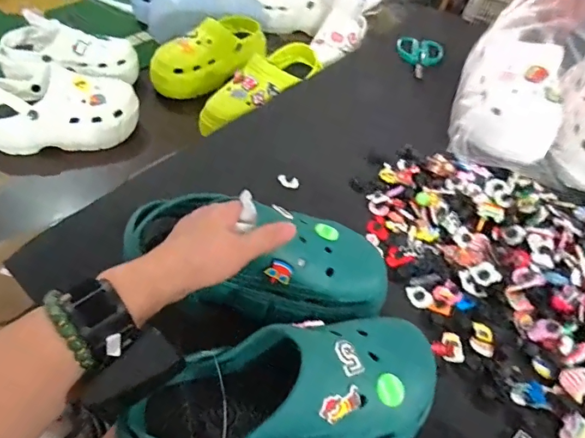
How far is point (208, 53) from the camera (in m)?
0.80
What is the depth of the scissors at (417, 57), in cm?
80.2
